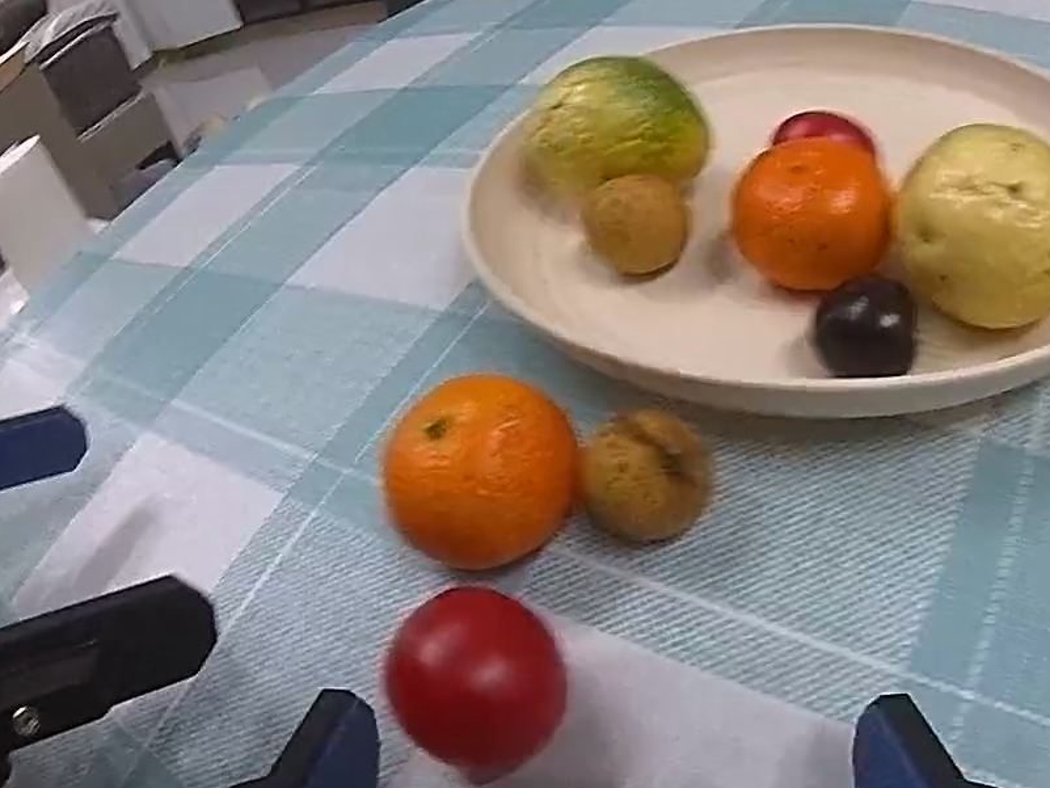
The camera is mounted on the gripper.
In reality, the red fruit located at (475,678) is 3.3 centimetres wide.
